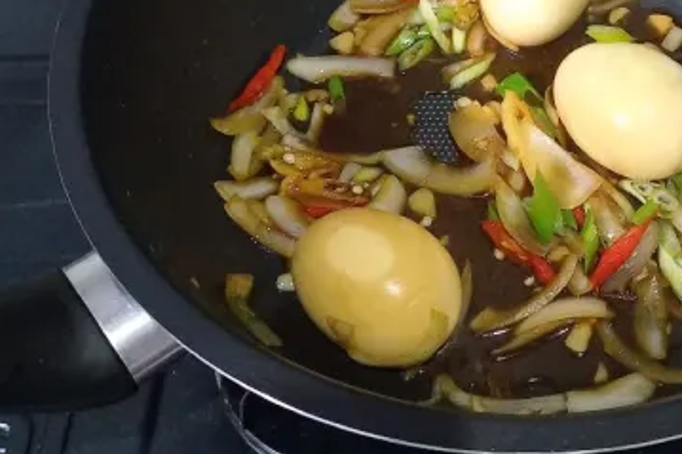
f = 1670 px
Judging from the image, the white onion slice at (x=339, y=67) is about 0.04 metres long.
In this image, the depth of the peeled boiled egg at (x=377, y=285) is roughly 0.48 metres.
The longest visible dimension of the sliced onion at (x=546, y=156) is 0.04 metres.
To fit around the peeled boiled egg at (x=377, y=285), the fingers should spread 0.04 metres.
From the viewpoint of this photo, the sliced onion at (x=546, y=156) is 0.54 metres away.
